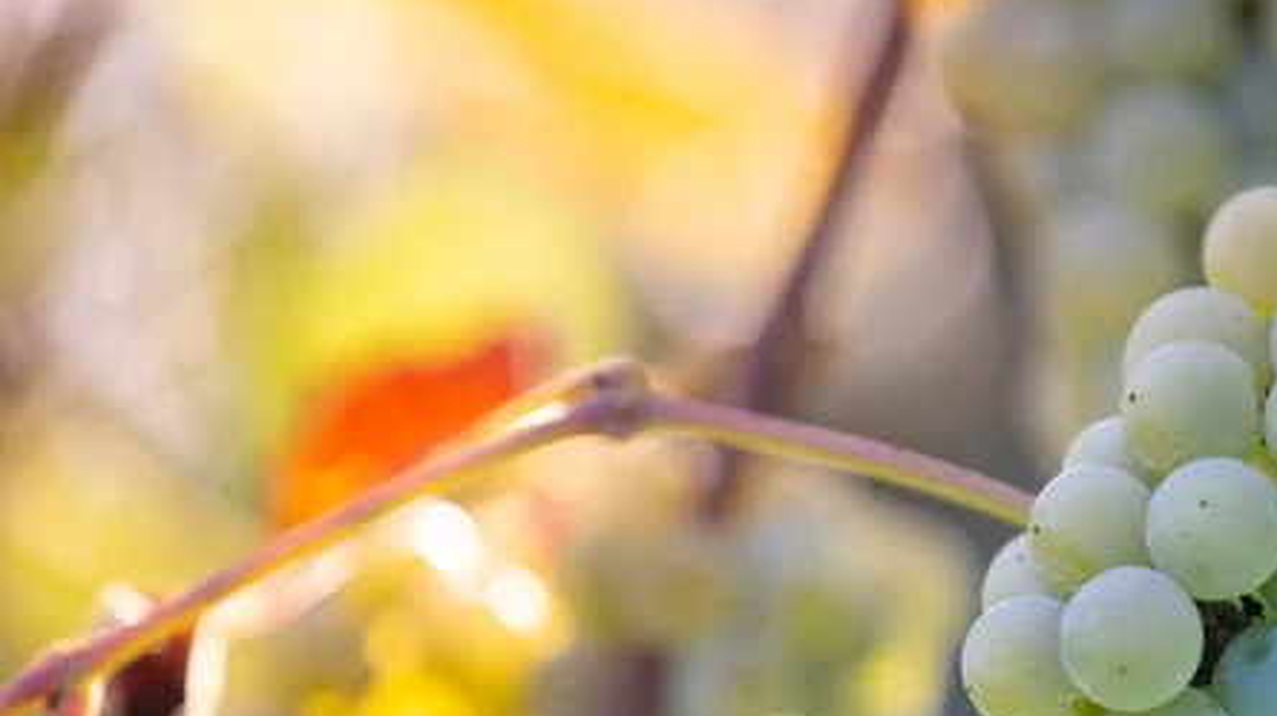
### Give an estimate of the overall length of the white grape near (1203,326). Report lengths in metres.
0.014 m.

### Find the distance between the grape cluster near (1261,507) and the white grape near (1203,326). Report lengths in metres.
0.029 m.

